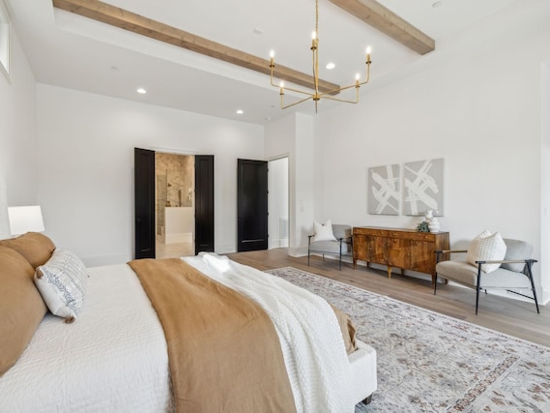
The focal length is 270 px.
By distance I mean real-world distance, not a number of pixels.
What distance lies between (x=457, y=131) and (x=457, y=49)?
1.07m

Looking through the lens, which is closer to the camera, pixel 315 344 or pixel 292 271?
pixel 315 344

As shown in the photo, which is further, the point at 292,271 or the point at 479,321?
the point at 292,271

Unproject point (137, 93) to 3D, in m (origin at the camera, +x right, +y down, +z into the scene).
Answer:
(-2.52, -2.06, 4.86)

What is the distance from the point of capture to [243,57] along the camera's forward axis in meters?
4.06

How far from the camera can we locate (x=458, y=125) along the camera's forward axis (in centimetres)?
397

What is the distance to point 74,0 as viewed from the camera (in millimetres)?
2800

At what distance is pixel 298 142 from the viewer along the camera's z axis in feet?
20.1

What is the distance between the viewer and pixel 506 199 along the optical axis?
3.57 meters

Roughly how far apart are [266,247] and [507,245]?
4676 mm

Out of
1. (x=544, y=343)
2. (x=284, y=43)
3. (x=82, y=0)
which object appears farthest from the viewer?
(x=284, y=43)

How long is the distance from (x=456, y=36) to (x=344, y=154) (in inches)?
96.4

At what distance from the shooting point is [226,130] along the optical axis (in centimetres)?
648

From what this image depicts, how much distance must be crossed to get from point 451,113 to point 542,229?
186cm

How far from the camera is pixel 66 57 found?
361 centimetres

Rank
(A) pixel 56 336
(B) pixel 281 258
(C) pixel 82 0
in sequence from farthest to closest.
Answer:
1. (B) pixel 281 258
2. (C) pixel 82 0
3. (A) pixel 56 336

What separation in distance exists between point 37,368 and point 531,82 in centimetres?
502

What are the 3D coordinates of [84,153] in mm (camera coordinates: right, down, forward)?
(-3488, -971, 4827)

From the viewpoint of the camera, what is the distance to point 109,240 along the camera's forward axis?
5.06m

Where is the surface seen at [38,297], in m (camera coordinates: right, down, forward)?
(-1.11, 0.43, 1.23)

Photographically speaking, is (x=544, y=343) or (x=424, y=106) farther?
(x=424, y=106)

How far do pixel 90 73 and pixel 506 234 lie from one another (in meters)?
6.30

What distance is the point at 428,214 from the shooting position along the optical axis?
163 inches
